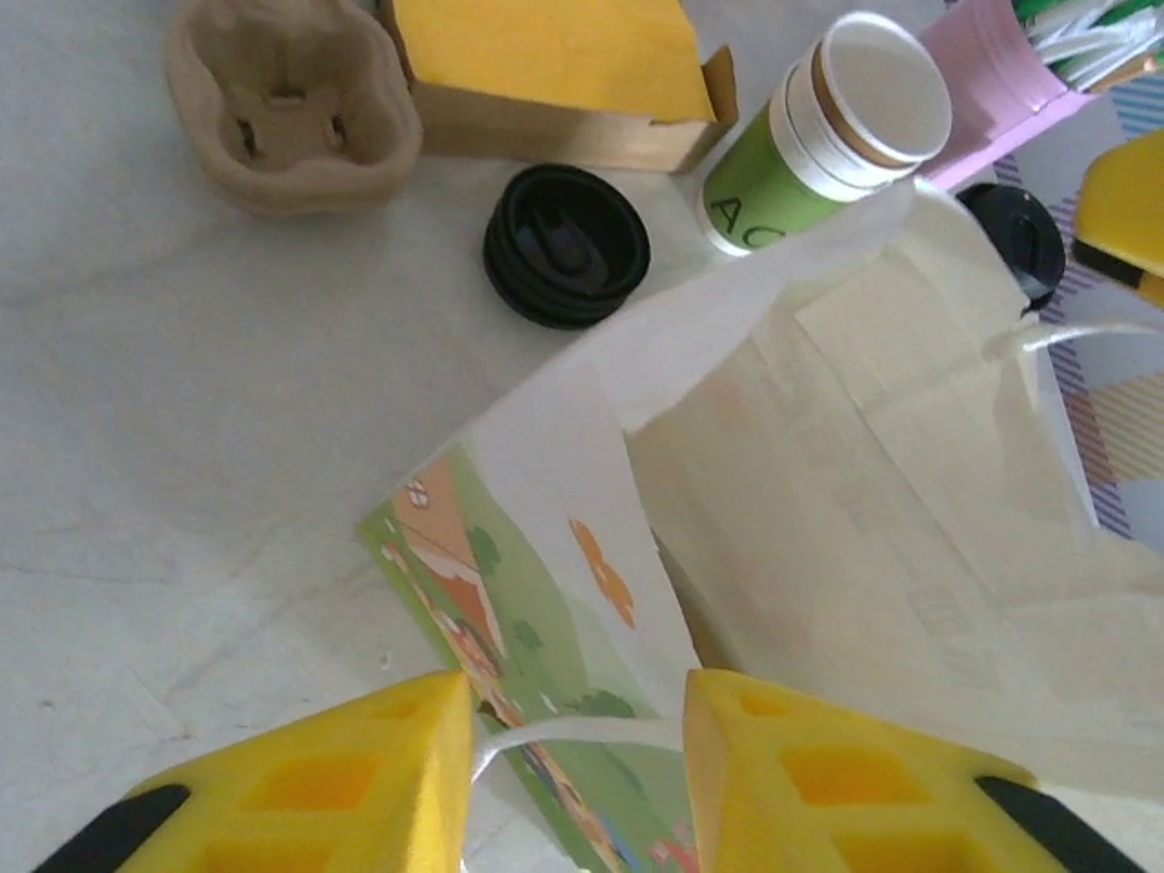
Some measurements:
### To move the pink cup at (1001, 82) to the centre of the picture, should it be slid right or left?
left

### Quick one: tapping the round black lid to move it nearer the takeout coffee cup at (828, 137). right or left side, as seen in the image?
left

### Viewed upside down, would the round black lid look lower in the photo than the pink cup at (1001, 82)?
no

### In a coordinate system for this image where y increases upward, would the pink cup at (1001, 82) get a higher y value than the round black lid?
yes

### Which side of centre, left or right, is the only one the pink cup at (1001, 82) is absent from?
left

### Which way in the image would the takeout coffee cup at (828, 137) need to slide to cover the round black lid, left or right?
left

